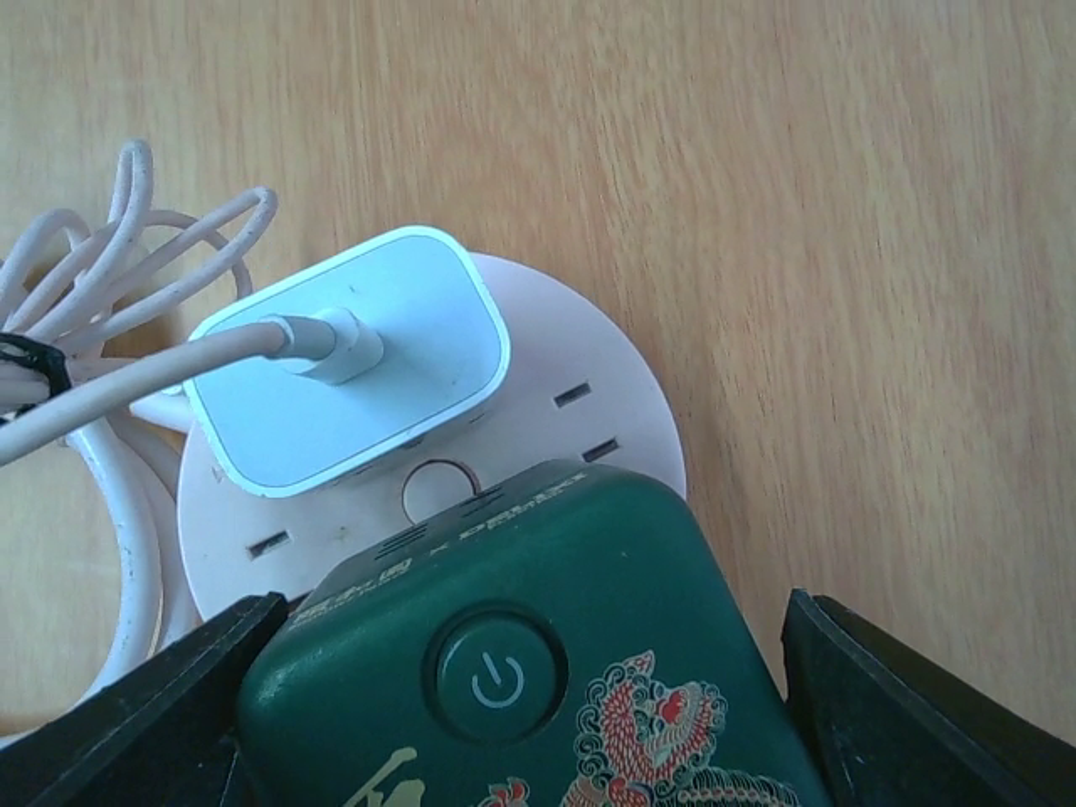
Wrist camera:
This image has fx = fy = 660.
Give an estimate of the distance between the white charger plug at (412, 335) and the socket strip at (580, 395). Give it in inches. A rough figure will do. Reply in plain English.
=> As the crow flies, the white charger plug at (412, 335) to the socket strip at (580, 395) is 2 in.
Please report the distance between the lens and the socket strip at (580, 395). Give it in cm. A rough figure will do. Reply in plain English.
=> Along the camera's viewing axis, the socket strip at (580, 395) is 15 cm out.
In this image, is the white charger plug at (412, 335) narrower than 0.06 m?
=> Yes.
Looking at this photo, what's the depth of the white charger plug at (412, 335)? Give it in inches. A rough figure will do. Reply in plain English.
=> The camera is separated from the white charger plug at (412, 335) by 4 in.
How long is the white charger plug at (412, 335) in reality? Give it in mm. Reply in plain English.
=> Tip to tip, the white charger plug at (412, 335) measures about 48 mm.
